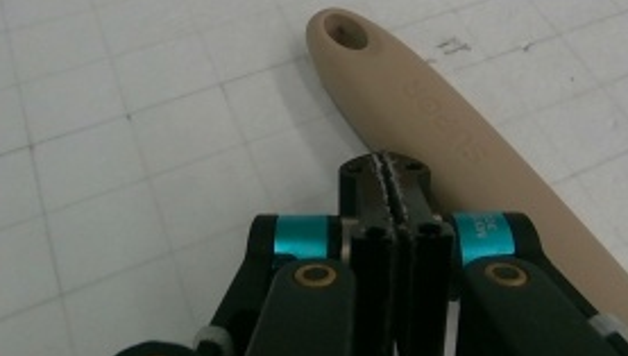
<question>The spoon handle @ [481, 180] and the spot at [173, 175]: which of them is farther from the lens?</question>
<answer>the spot at [173, 175]</answer>
<question>between the spot at [32, 98] and the spot at [422, 214] which is further from camera</question>
<answer>the spot at [32, 98]</answer>
<question>How far apart are the spot at [78, 264] and the spoon handle @ [481, 180] in real space, point to point?</question>
<answer>approximately 86 mm</answer>
<question>Give me the range from the camera to the spot at [73, 119].</question>
<answer>approximately 124 mm</answer>
<question>What's the distance from my viewpoint to the spot at [64, 280]?</question>
<answer>approximately 106 mm</answer>
<question>In this picture, how far from the camera is the spot at [78, 264]?</question>
<answer>approximately 108 mm</answer>
<question>distance from camera to the spot at [461, 164]?</question>
<answer>approximately 93 mm</answer>
